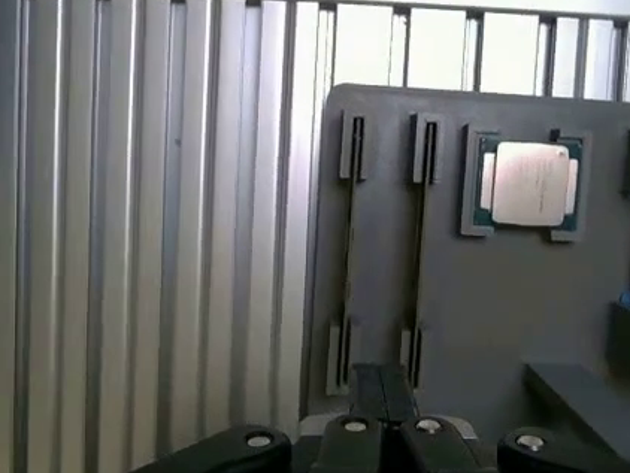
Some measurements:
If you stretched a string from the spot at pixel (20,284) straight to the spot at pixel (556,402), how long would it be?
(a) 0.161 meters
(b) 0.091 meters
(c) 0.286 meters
c

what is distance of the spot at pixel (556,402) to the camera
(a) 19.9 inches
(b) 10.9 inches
b

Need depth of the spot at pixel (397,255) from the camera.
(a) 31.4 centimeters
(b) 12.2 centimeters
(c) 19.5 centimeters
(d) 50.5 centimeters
a

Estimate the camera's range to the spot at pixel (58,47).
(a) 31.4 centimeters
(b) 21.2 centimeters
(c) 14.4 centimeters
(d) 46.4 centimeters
a

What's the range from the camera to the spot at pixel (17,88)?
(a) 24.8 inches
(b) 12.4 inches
b

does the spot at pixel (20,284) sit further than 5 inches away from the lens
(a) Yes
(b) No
a

